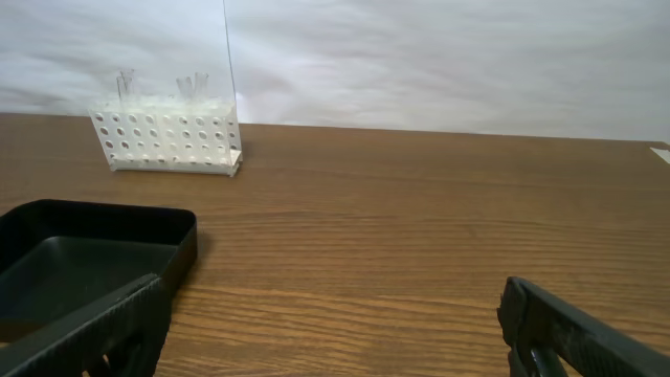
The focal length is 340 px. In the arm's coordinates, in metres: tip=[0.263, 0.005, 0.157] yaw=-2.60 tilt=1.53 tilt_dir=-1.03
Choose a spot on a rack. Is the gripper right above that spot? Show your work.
Rack: pixel (168, 135)
Going straight down, the gripper lands: below the image
Offset right in the image: about -0.222 m
Offset up in the image: about 0.347 m
Image right, in the arm's axes = (cos(yaw), sin(yaw)) = (cos(-2.60), sin(-2.60)) = (-0.857, -0.516)
Image up, in the arm's axes = (-sin(yaw), cos(yaw)) = (0.516, -0.857)
Move = offset right * image right + offset up * image up = -0.222 * (-0.857, -0.516) + 0.347 * (0.516, -0.857) = (0.369, -0.183) m
Goal = tip + move = (0.263, 0.005) + (0.369, -0.183) = (0.632, -0.178) m
Distance to move = sqrt(0.369^2 + (-0.183)^2) = 0.412 m
Lined up (within 0.02 m)? 0.412 >= 0.02, so no
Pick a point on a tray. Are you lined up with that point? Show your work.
Tray: pixel (99, 251)
Going straight down, the gripper lands: below the image
Offset right in the image: about -0.236 m
Offset up in the image: about 0.188 m
Image right, in the arm's axes = (cos(yaw), sin(yaw)) = (cos(-2.60), sin(-2.60)) = (-0.857, -0.516)
Image up, in the arm's axes = (-sin(yaw), cos(yaw)) = (0.516, -0.857)
Move = offset right * image right + offset up * image up = -0.236 * (-0.857, -0.516) + 0.188 * (0.516, -0.857) = (0.299, -0.039) m
Goal = tip + move = (0.263, 0.005) + (0.299, -0.039) = (0.562, -0.034) m
Distance to move = sqrt(0.299^2 + (-0.039)^2) = 0.302 m
Lined up (within 0.02 m)? 0.302 >= 0.02, so no
